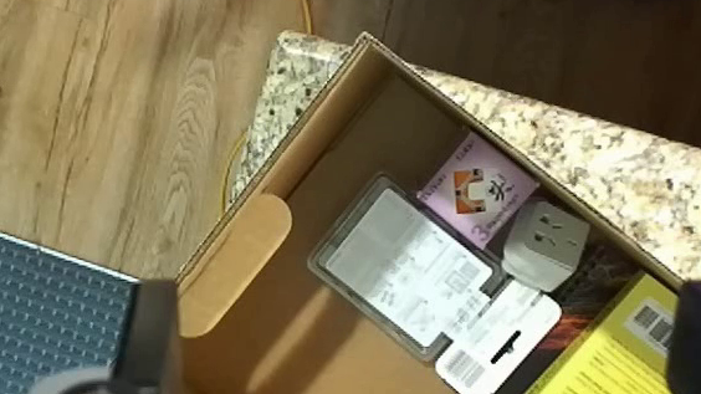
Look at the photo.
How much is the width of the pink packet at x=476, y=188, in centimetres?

6.1 centimetres

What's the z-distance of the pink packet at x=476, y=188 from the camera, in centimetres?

64.3 centimetres

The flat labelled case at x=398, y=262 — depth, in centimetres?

70.1 centimetres

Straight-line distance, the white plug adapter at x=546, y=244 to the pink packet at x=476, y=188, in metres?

0.066 metres

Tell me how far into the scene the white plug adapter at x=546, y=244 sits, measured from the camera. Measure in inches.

25.7 inches

